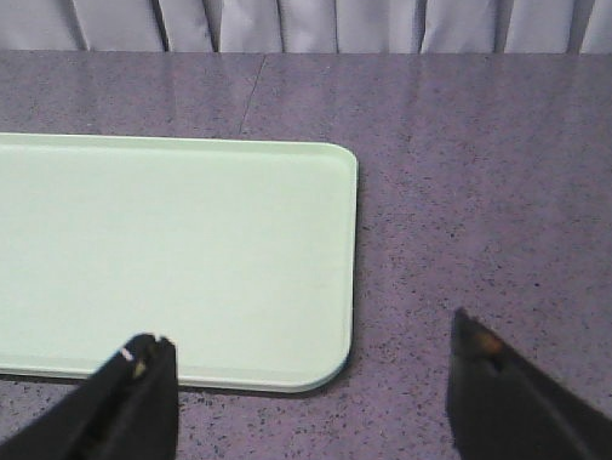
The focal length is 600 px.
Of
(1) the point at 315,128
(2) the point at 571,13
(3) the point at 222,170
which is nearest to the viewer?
(3) the point at 222,170

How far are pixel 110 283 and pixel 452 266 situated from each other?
23.6 cm

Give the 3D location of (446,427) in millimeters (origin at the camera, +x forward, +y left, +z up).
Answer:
(322, -74, -104)

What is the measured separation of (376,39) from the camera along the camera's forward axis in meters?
0.725

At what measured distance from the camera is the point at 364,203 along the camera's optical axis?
48.3cm

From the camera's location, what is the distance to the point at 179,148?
0.546 m

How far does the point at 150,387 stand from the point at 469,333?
56mm

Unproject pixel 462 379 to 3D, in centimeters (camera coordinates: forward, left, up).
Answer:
(10.7, -2.7, -2.6)

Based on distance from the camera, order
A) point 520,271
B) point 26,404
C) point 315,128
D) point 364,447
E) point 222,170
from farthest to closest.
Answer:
point 315,128 → point 222,170 → point 520,271 → point 26,404 → point 364,447

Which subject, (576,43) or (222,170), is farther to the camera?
(576,43)

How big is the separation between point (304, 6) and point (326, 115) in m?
0.184

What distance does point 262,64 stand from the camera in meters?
0.708

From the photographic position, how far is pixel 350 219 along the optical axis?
45.0 cm

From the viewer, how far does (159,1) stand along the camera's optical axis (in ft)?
2.352

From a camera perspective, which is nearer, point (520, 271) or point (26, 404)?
point (26, 404)

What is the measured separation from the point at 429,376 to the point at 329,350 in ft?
0.196

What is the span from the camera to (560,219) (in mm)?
462

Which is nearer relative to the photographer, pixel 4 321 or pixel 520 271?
pixel 4 321

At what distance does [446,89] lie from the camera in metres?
0.646

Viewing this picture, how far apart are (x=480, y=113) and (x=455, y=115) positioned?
0.026 m

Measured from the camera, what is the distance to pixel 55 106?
62.8cm

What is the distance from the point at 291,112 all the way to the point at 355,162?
13.3cm

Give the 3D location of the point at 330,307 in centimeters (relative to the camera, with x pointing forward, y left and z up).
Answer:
(38.9, -1.6, -5.0)
